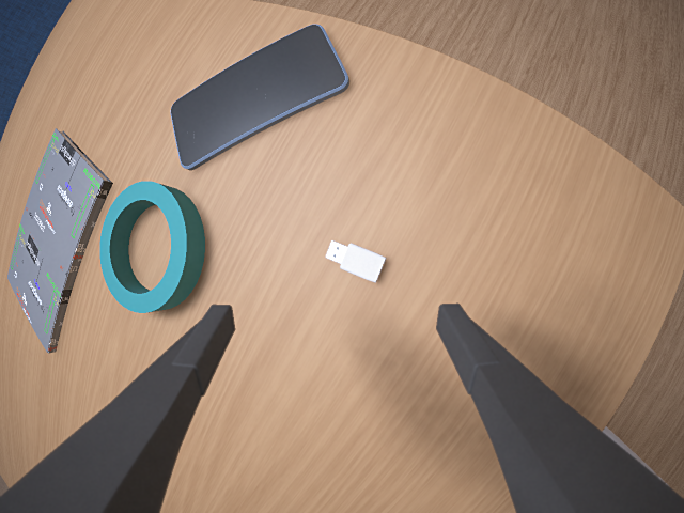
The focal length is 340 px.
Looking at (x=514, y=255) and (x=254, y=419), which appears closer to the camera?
(x=514, y=255)

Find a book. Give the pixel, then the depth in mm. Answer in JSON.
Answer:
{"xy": [56, 234], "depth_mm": 286}

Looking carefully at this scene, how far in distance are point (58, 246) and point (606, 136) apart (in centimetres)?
126.2

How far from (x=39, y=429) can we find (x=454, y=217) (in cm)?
61.7

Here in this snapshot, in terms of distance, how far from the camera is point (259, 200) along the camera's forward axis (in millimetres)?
243

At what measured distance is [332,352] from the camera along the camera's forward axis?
229mm

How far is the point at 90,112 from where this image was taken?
29.8 cm

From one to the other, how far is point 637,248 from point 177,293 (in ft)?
1.127

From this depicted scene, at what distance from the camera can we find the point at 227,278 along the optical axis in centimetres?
24.8

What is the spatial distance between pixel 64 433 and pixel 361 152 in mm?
499

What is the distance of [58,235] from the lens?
0.285 meters

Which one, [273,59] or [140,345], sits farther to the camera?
[140,345]

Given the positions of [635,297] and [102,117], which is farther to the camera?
[102,117]

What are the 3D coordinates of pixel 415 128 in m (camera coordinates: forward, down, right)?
(0.220, -0.088, 0.050)

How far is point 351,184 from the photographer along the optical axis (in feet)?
0.750

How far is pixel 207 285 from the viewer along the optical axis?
252mm

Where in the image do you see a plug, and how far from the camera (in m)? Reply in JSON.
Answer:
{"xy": [357, 260], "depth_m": 0.218}

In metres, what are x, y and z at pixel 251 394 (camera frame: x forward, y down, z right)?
(0.242, 0.106, -0.069)

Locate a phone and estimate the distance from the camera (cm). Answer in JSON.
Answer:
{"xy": [257, 94], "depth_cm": 23.8}

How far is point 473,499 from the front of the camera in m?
0.202
